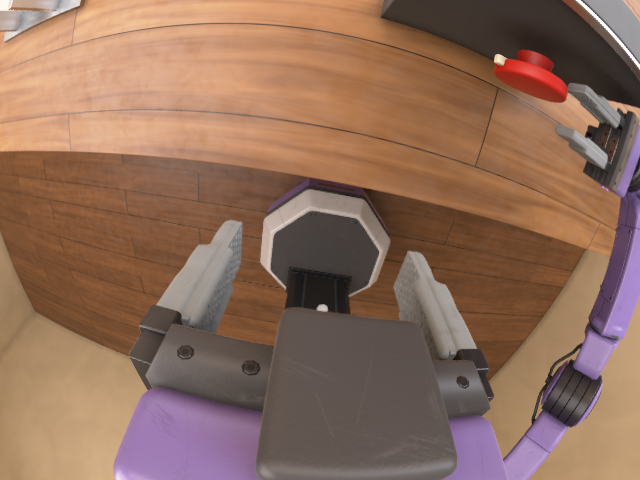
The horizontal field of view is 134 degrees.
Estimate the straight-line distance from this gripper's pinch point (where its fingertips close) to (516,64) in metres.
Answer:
0.25

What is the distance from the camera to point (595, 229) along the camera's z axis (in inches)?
16.92

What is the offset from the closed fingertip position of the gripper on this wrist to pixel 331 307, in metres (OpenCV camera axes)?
(0.037, 0.217, 0.747)

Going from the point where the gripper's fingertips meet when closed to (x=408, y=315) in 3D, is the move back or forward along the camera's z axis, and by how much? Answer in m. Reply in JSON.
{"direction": "back", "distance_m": 0.023}

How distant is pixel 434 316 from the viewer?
0.11 m

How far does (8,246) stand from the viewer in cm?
138.7

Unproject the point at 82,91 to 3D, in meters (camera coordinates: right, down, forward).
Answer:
(-0.438, -0.274, 0.317)

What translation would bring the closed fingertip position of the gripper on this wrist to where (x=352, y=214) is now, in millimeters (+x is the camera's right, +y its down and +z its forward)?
(109, -97, 774)

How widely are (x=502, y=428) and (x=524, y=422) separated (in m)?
0.27

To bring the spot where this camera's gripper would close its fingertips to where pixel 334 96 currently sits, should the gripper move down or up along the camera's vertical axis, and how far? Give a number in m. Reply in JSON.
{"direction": "up", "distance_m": 0.210}

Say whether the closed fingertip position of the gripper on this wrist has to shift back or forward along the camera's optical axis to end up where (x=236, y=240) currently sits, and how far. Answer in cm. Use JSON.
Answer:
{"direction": "back", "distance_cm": 1.8}

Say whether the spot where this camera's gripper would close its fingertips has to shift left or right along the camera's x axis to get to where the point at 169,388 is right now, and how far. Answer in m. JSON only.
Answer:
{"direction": "left", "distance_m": 0.038}

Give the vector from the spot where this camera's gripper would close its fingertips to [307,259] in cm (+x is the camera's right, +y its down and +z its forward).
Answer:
(-4.9, 6.3, 86.8)

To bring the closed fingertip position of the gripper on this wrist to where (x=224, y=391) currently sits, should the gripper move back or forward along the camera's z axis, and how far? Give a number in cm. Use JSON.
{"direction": "back", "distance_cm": 10.3}

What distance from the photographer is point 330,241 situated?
0.98 metres

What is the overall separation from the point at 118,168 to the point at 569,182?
1.69 meters

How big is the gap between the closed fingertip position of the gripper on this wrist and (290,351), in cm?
11.4

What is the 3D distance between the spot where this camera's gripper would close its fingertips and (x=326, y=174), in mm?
271

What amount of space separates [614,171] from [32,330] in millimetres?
3809

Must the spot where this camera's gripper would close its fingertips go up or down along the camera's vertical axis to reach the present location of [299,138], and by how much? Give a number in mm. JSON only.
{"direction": "up", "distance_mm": 157}
